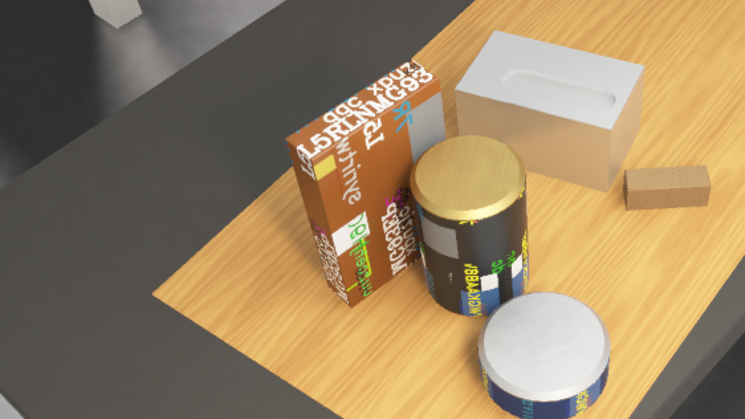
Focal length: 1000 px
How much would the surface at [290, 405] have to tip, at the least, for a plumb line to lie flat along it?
90 deg.
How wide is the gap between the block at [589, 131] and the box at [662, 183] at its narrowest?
1.0 cm.
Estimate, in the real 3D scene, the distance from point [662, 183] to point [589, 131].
6.7 cm.
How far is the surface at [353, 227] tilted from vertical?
0 deg.
